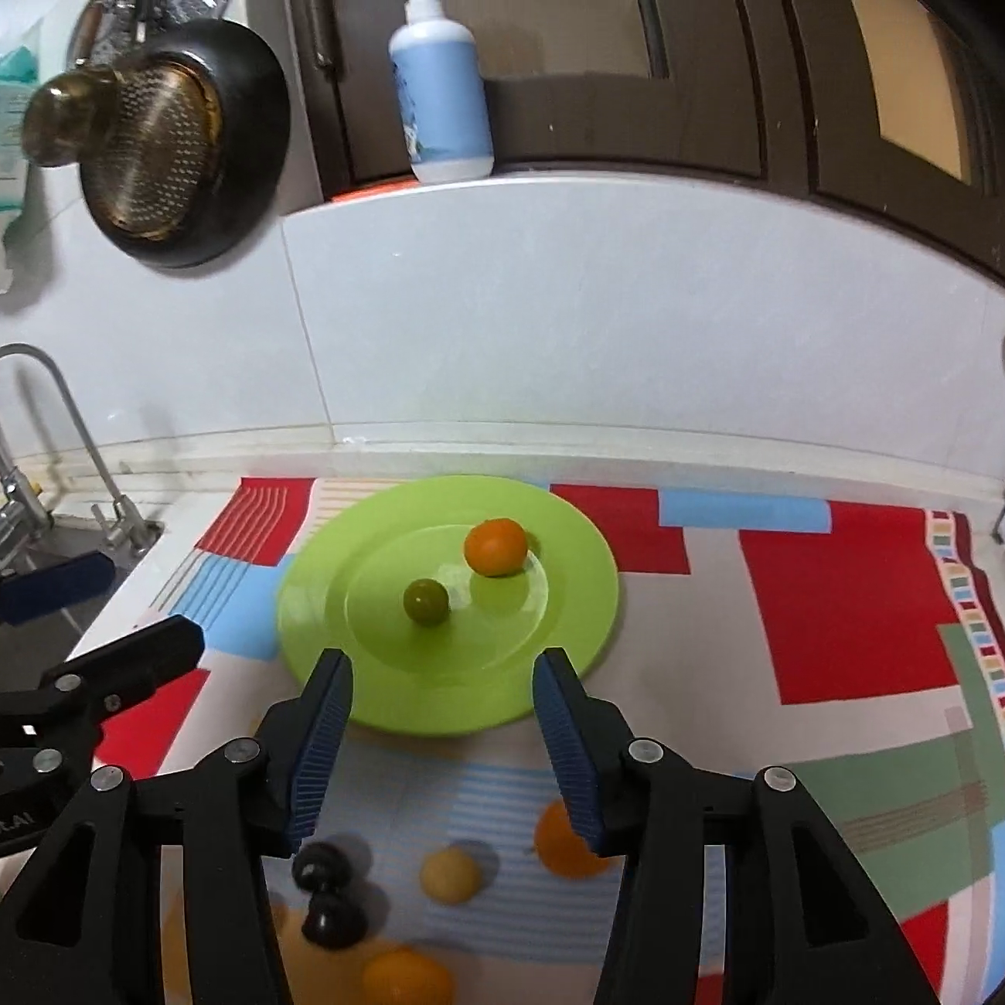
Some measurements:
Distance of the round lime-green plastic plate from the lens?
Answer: roughly 26.1cm
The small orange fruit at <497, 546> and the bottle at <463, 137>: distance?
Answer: roughly 27.8cm
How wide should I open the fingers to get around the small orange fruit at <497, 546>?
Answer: roughly 4.2cm
